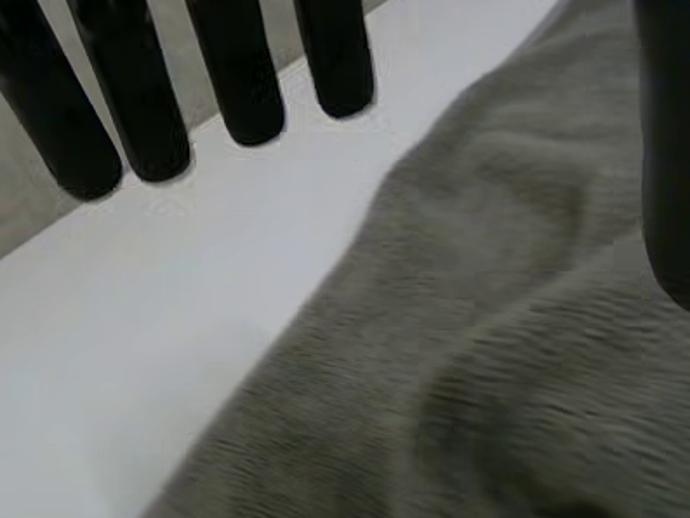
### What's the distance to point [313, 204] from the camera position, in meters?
The camera is 0.437 m from point [313, 204].

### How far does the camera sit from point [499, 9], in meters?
The depth is 0.575 m.

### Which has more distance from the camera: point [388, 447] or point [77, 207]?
Point [77, 207] is further.

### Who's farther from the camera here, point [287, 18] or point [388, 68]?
Probably point [287, 18].

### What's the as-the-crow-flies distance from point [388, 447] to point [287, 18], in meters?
Roughly 0.537 m in a straight line.

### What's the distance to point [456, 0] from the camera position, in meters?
About 0.644 m from the camera.

